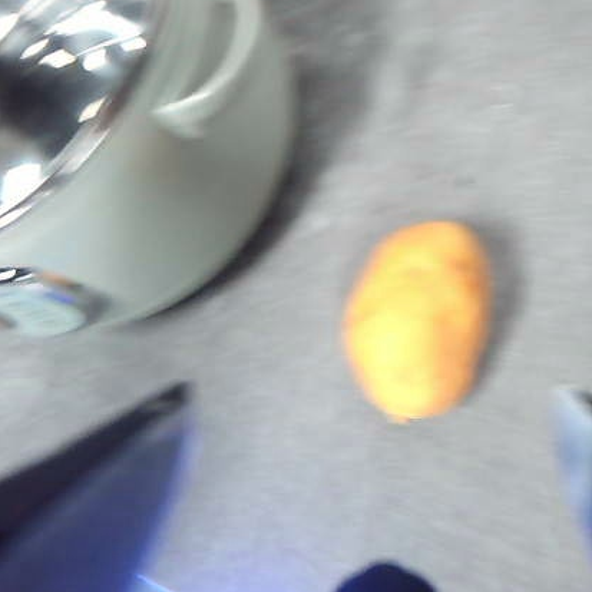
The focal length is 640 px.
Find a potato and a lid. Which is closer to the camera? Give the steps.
Potato: pixel (419, 303), depth ≈ 28.6 cm
Lid: pixel (35, 25), depth ≈ 39.2 cm
Comparison: 28.6 < 39.2
Answer: potato
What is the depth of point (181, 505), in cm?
9.7
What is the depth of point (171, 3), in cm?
28.1
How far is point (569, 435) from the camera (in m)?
0.10
